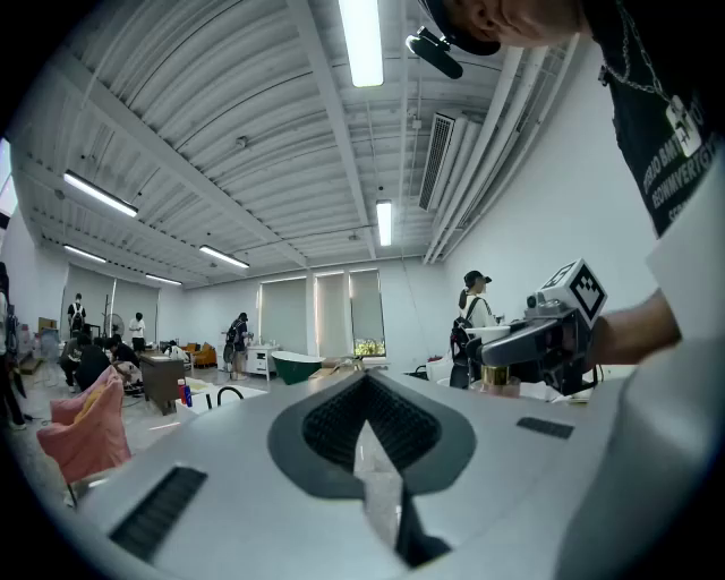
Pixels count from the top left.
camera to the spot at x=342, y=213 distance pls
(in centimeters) Estimated at 253.8cm.
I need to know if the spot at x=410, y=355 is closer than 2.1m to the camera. Nope
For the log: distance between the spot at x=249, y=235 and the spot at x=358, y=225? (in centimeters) About 204.3cm, straight-line.
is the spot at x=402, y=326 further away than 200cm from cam Yep
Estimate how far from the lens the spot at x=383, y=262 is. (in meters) 4.201m, roughly.
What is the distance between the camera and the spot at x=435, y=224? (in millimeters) About 2719mm from the camera.
